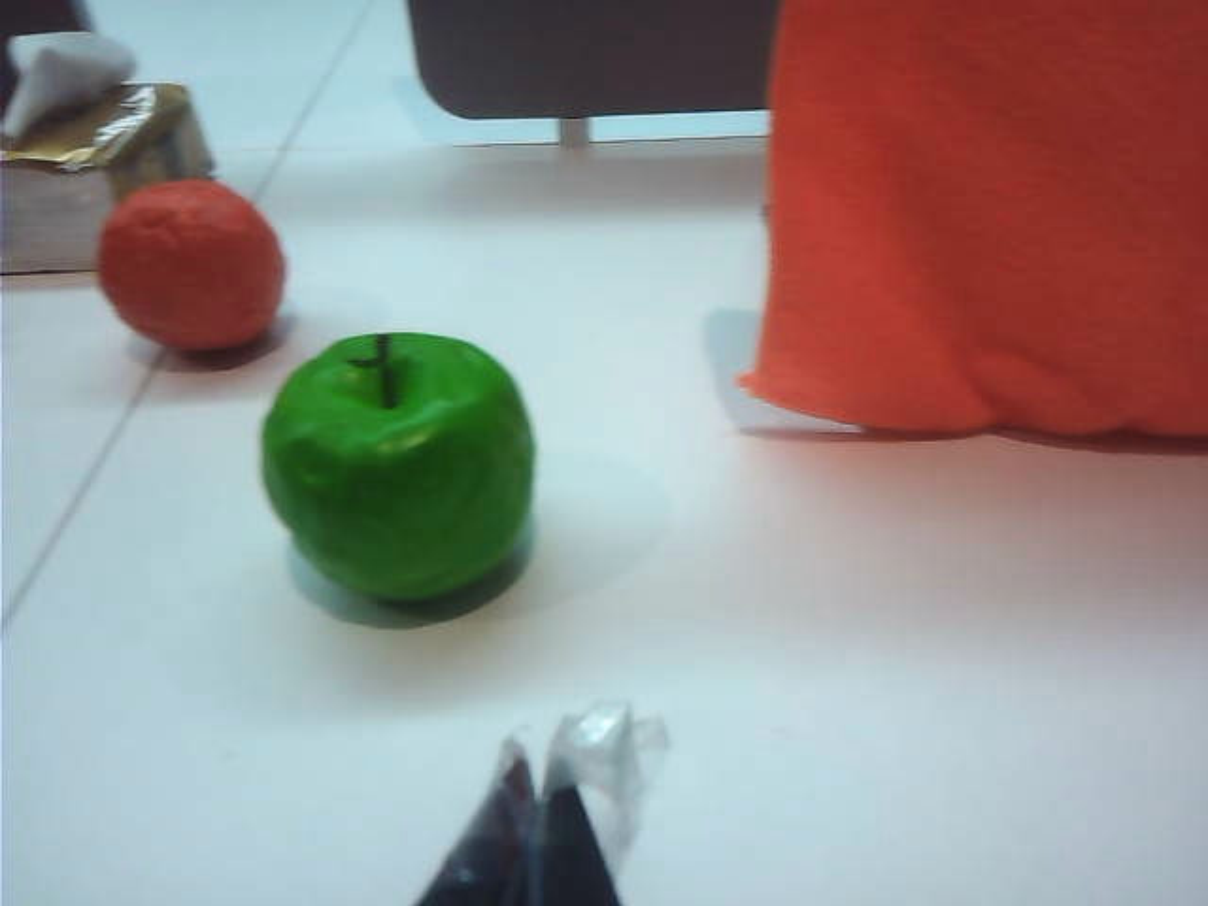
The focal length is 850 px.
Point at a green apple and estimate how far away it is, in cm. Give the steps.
Position in the image: (399, 463)
Opposite edges: (261, 470), (535, 470)
Size in pixels = 535 - 261 = 274 px
Physical size ~ 7.7 cm
Distance = focal length * physical size / size in pixels = 850 * 7.7 / 274 = 23.9 cm
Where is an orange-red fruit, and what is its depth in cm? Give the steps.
Position in the image: (191, 265)
Opposite edges: (178, 179), (203, 351)
Size in pixels = sqrt((203 - 178)**2 + (351 - 179)**2) = 174 px
Physical size ~ 7.1 cm
Distance = focal length * physical size / size in pixels = 850 * 7.1 / 174 = 34.7 cm
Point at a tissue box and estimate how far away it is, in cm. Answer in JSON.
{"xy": [85, 153], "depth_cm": 43.1}
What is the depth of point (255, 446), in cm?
33.6
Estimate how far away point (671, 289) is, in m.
0.438
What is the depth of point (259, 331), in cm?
38.3
